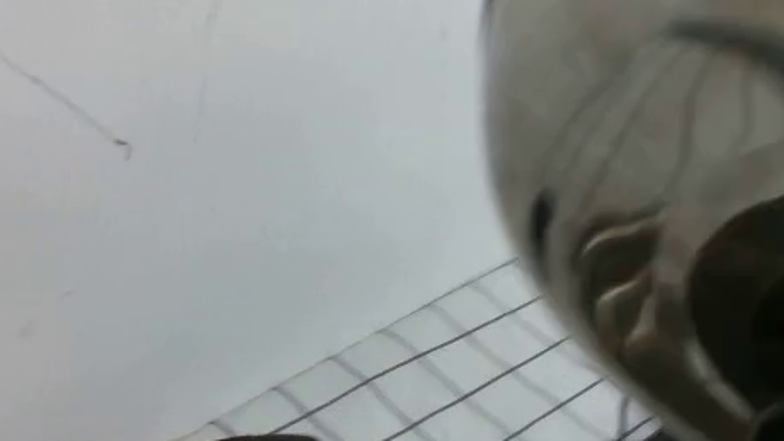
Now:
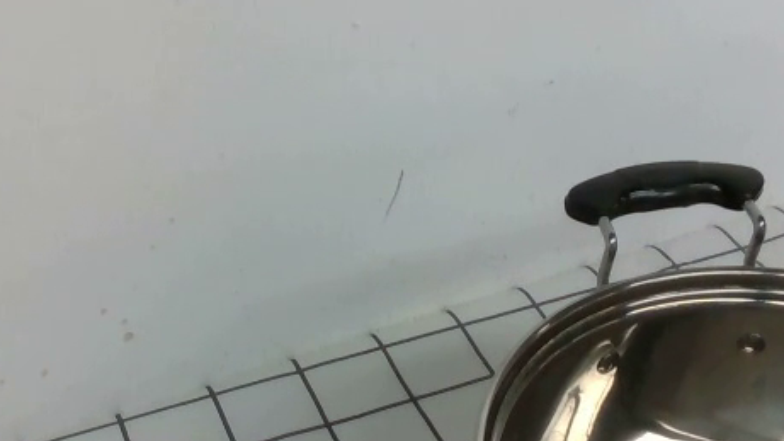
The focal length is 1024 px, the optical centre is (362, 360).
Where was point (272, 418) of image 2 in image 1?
out of view
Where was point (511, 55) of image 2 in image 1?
[26, 273]
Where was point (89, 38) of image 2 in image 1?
out of view
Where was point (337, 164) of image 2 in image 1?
out of view
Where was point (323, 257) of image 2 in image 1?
out of view
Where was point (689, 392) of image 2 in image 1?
out of view
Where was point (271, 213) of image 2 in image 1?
out of view
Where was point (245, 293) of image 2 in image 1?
out of view
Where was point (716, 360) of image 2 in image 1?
out of view
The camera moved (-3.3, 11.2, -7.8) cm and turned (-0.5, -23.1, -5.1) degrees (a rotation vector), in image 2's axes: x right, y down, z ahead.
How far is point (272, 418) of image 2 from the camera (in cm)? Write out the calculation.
Match in image 1: out of view, so can't triangulate
Estimated depth ~ 56.4 cm
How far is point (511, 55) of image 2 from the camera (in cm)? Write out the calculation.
Match in image 1: (26, 273)
Lens distortion: small
Without the rotation = (26, 273) rotated by (0.5, 23.1, 5.1) degrees = (459, 258)
Shift in y = 258 - 55 = 203 px
Pixels from centre = 258 - 360 = -102 px
Depth = (focal length * move down - pixels from centre * move ahead) / shift = (1024 * 11.2 - (-102) * (-7.8)) / 203 = (11468.8 - 795.6) / 203 = 10673.2 / 203 = 52.6 cm
